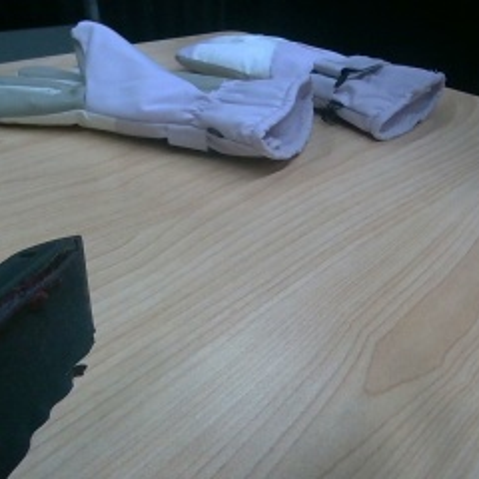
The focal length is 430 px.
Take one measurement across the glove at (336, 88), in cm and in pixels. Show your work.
Real span ≈ 23.9 cm
Edge pixels: (179, 53), (430, 110)
Span in the image = √((430 − 179)² + (110 − 53)²) = 257 px
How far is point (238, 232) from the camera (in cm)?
22.3
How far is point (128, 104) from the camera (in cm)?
28.2
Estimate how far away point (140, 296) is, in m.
0.18
